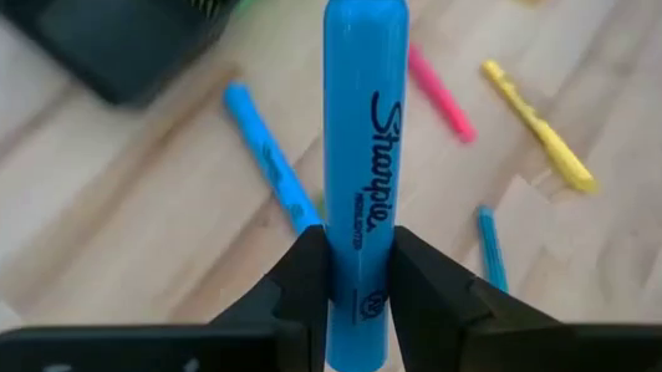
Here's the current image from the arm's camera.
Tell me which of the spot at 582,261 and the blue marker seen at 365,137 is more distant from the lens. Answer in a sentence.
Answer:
When the spot at 582,261 and the blue marker seen at 365,137 are compared by camera distance, the farther is the spot at 582,261.
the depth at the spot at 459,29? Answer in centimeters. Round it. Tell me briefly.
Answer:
The depth of the spot at 459,29 is 34 centimeters.
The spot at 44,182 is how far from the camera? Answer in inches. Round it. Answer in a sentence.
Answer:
The distance from the camera to the spot at 44,182 is 9 inches.
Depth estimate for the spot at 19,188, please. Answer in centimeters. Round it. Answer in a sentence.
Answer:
Relative to the camera, the spot at 19,188 sits at a depth of 24 centimeters.
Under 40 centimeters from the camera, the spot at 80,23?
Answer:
Yep.
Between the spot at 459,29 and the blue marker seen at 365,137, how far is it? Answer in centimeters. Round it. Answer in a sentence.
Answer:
Taking depth into account, the blue marker seen at 365,137 and the spot at 459,29 are 30 centimeters apart.
